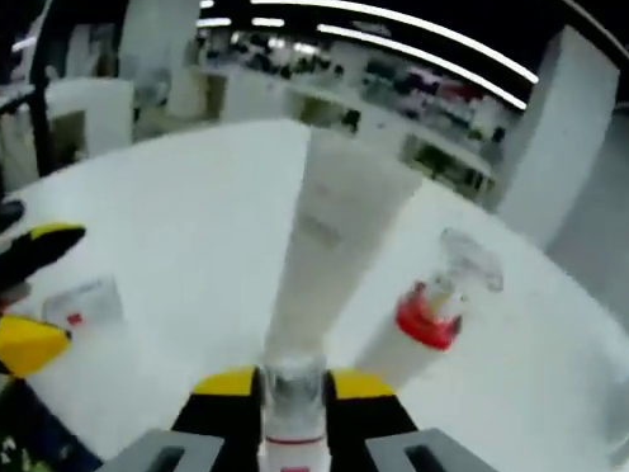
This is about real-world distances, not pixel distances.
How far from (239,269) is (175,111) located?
3.541 meters

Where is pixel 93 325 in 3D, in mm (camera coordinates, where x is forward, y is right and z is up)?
(179, -209, -83)

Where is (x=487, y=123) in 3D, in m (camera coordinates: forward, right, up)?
(3.563, 2.944, 1.921)

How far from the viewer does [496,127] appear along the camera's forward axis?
137.48 inches

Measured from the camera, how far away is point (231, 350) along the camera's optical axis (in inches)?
8.46

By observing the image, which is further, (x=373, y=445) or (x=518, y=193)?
(x=518, y=193)

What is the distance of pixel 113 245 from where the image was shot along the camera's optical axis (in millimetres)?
264

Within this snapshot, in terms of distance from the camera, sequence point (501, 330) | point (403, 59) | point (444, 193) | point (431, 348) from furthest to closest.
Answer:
1. point (403, 59)
2. point (444, 193)
3. point (501, 330)
4. point (431, 348)

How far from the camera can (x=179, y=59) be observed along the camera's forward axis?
293.4 centimetres

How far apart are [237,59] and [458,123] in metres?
3.932

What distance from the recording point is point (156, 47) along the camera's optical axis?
8.802 feet

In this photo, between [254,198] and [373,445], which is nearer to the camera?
[373,445]

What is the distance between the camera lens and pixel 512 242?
0.661 metres

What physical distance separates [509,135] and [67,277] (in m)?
5.077

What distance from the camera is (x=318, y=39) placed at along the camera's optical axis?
3.885m

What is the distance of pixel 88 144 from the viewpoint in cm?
125.8

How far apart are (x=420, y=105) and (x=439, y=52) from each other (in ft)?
3.631
